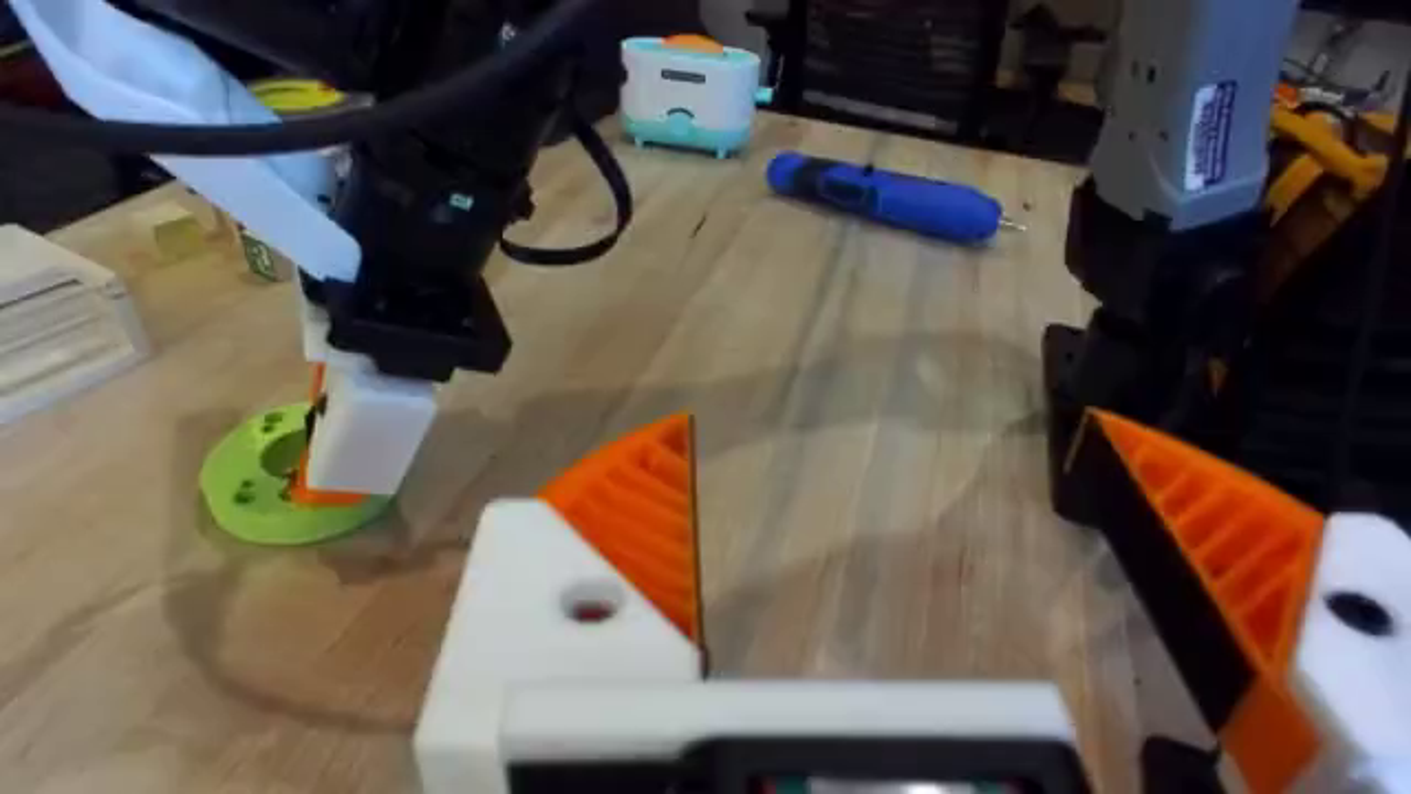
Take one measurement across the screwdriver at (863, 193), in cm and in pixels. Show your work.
Actual size: about 23.6 cm
Opposite edges: (769, 174), (1022, 226)
Size in pixels = sqrt((1022 - 769)^2 + (226 - 174)^2) = 258 px
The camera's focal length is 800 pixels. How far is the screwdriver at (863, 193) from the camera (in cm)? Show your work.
Distance from the camera = focal length * actual size / size in pixels = 800 * 23.6 / 258 = 73.2 cm
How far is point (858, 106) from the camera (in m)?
1.700
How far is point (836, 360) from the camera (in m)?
0.524
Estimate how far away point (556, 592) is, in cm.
13.1
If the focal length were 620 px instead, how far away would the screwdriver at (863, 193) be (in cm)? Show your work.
Distance from the camera = focal length * actual size / size in pixels = 620 * 23.6 / 258 = 56.7 cm
